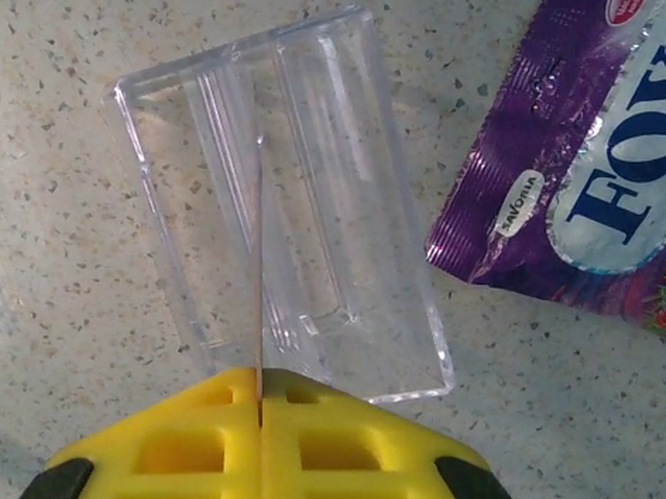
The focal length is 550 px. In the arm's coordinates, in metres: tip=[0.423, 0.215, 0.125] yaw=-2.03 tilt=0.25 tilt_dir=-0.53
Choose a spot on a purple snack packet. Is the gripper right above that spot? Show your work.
Purple snack packet: at (572, 207)
Spot straight below the gripper: (254, 224)
Offset right in the picture ≈ 0.099 m
Offset up in the picture ≈ 0.011 m
Picture right, in the arm's axes = (cos(yaw), sin(yaw)) = (cos(-2.03), sin(-2.03)) = (-0.443, -0.896)
Picture up, in the arm's axes = (-sin(yaw), cos(yaw)) = (0.896, -0.443)
Move = offset right × picture right + offset up × picture up = 0.099 × (-0.443, -0.896) + 0.011 × (0.896, -0.443) = (-0.034, -0.094) m
Target = tip + move = (0.423, 0.215) + (-0.034, -0.094) = (0.389, 0.121) m
Distance to move = √((-0.034)² + (-0.094)²) = 0.100 m
Lined up (within 0.02 m)? 0.100 ≥ 0.02, so no
